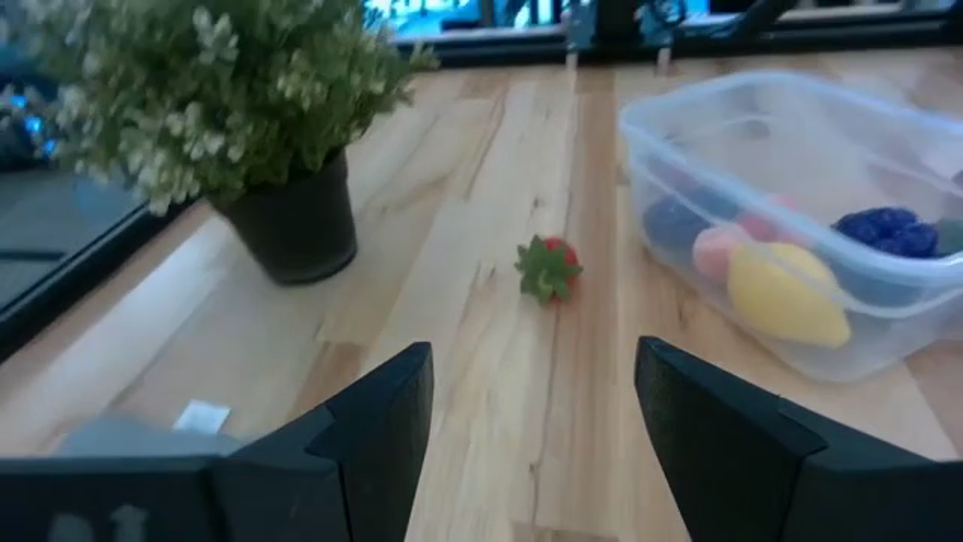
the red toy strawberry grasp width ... 3.2 centimetres.
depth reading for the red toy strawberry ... 27.2 centimetres.
